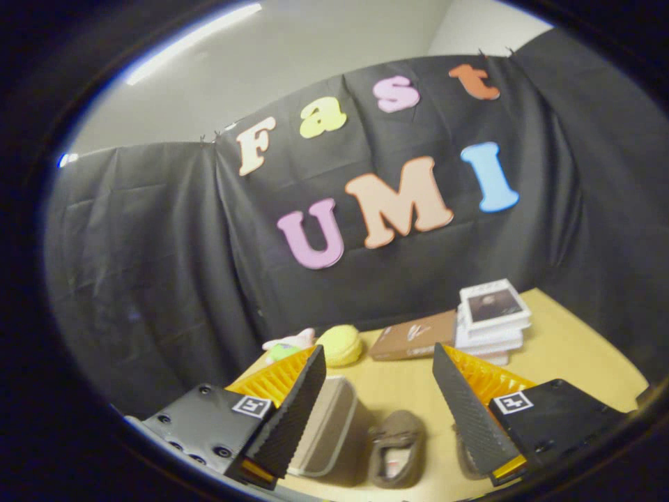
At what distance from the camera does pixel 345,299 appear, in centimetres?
Maybe 105.4 centimetres.
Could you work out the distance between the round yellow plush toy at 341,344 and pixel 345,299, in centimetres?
Roughly 40.3 centimetres in a straight line.
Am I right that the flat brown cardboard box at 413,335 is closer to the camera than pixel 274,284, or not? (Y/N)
Y
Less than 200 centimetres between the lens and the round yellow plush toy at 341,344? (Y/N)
Y
